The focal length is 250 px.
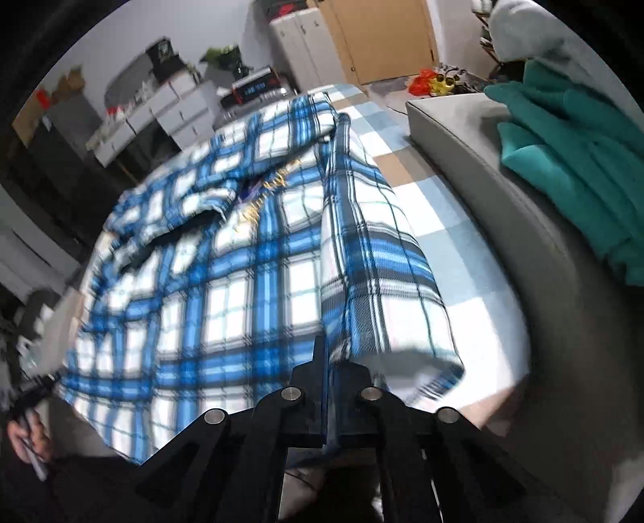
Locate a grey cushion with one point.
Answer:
[462,133]

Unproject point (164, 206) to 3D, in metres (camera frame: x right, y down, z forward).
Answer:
(-0.259, -0.112, 0.319)

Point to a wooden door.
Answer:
[382, 36]

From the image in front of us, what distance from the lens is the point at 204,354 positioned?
18.0 centimetres

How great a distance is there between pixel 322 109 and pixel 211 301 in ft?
0.980

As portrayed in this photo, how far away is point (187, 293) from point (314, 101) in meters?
0.325

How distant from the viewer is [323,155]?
10.76 inches

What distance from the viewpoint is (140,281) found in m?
0.253

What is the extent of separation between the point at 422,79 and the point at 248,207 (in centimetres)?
172.1

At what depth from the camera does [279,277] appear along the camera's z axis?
7.79 inches

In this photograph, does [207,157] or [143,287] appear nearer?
[143,287]

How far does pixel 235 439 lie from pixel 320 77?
1563 mm

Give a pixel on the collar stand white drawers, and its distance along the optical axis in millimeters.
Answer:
(181, 108), 1024 millimeters

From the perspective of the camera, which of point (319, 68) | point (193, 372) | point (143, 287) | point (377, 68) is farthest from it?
point (377, 68)

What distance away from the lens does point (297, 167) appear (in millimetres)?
275

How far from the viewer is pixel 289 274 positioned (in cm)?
19.7

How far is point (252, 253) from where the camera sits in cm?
21.8

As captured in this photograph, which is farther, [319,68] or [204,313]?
[319,68]

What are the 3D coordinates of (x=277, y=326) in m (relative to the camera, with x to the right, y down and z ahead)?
(-0.038, 0.035, 0.176)

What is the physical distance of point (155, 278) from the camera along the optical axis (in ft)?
0.799
